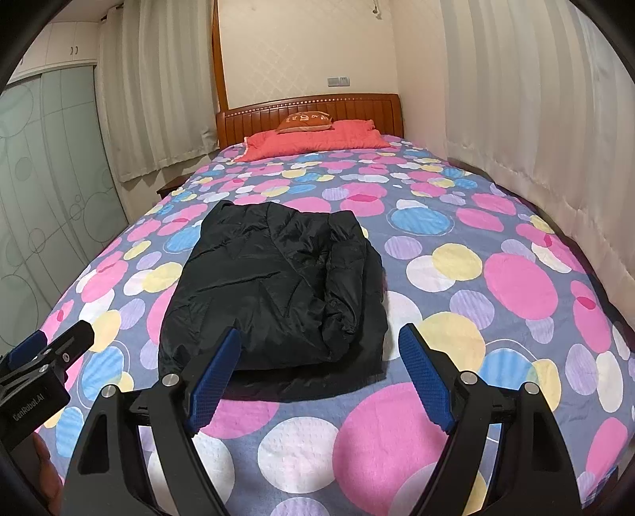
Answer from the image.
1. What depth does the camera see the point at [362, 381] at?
10.1 in.
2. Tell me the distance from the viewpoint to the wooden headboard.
64.9 in.
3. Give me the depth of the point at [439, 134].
37.0 in.
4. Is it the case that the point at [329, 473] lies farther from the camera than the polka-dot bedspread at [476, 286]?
No.
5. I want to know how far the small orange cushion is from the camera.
55.2 in.
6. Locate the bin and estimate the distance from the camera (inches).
I can't find the bin in this picture.
